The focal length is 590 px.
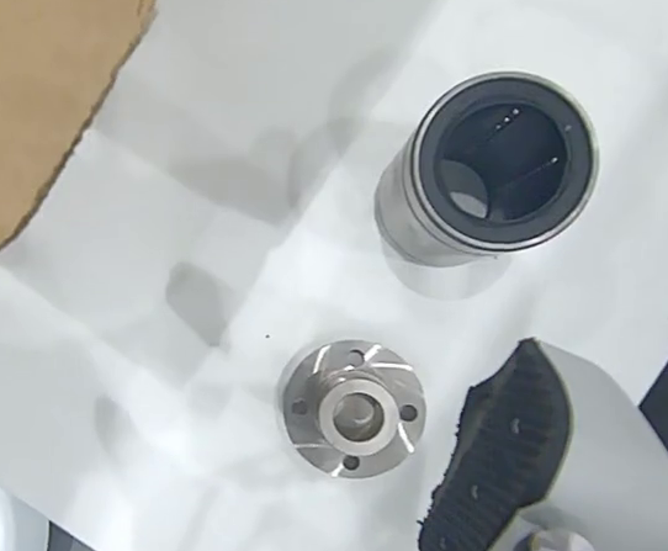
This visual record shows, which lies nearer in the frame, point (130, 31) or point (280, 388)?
point (130, 31)

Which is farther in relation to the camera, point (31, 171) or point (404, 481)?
point (404, 481)

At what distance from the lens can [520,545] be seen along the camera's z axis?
80 mm

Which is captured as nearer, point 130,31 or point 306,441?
point 130,31

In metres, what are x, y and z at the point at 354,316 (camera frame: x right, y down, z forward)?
(0.007, 0.017, 0.251)

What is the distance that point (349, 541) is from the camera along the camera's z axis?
246 mm

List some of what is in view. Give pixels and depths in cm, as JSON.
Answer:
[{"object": "small metal flange", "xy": [351, 427], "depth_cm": 23.6}, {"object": "black-bored metal cylinder", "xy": [487, 169], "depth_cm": 24.6}]

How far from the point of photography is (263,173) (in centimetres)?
25.2

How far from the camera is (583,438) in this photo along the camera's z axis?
0.289 ft

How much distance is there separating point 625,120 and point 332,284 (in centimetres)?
13.1

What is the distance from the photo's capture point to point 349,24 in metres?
0.258

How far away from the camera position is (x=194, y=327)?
24.7 centimetres

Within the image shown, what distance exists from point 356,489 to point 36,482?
0.143 m

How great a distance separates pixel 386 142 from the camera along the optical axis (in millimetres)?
256

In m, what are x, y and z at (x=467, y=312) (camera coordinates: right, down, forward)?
(0.051, 0.015, 0.254)

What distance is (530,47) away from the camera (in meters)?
0.261

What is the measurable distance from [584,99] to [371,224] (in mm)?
96

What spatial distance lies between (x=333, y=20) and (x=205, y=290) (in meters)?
0.124
